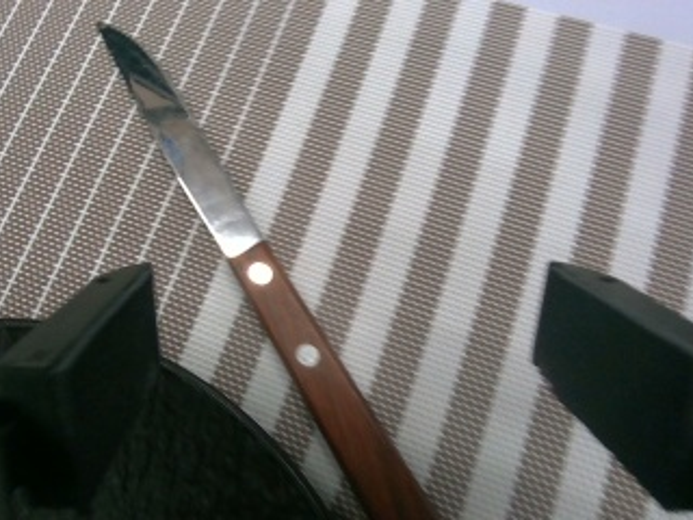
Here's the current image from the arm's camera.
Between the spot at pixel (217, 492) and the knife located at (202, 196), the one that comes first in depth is the spot at pixel (217, 492).
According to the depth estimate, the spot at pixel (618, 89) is 6.4 in from the camera.
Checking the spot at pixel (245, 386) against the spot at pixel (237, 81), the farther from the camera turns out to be the spot at pixel (237, 81).
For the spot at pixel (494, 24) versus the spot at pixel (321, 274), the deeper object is the spot at pixel (494, 24).
